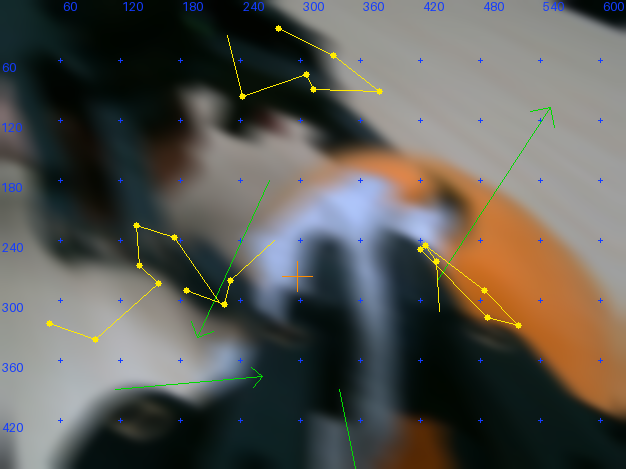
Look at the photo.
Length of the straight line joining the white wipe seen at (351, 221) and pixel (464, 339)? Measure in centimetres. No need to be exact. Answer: roughly 4 cm
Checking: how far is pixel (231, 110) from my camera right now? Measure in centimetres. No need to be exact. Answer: Maybe 18 cm.
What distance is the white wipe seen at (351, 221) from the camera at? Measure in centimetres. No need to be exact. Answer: Maybe 10 cm.
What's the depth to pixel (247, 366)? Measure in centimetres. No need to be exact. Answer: Close to 6 cm.
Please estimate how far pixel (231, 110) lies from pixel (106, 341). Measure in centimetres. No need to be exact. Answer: Roughly 13 cm in a straight line.
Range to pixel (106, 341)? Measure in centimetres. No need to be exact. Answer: About 21 cm.
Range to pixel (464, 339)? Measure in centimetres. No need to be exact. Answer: The depth is 7 cm.
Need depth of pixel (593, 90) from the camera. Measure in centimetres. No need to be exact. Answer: Depth: 36 cm.
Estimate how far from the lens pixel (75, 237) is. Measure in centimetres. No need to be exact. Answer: About 12 cm from the camera.
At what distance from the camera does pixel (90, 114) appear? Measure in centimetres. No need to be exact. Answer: I'd estimate 14 cm.
